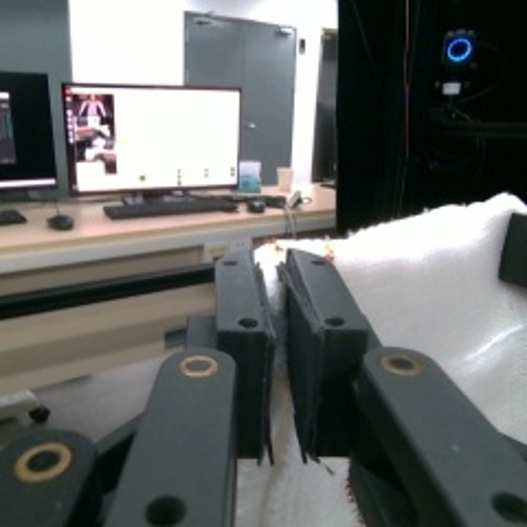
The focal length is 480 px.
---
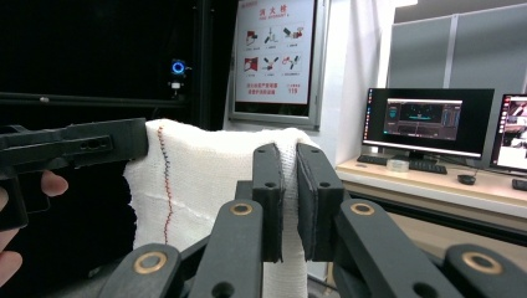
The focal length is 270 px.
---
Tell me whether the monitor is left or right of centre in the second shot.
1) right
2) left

1

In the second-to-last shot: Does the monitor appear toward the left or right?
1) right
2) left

2

